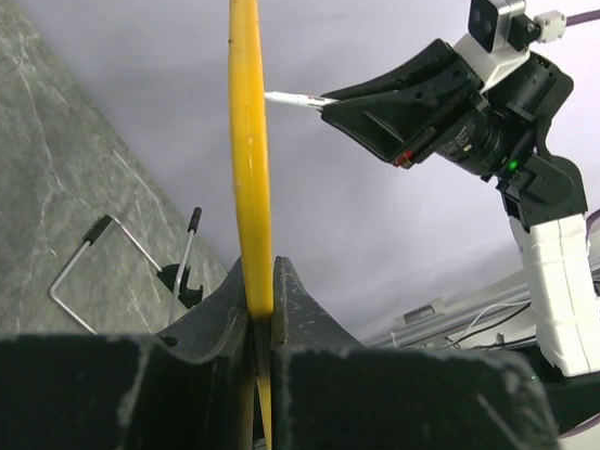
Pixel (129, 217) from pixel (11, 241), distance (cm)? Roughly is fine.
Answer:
Estimated: 19 cm.
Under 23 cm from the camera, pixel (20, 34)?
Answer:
No.
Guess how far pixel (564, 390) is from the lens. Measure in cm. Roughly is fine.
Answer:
Somewhere near 45 cm.
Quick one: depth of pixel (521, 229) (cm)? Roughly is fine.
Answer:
That's 44 cm.
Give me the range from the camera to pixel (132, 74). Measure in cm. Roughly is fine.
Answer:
61 cm.
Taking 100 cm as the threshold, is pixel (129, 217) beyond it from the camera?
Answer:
No.
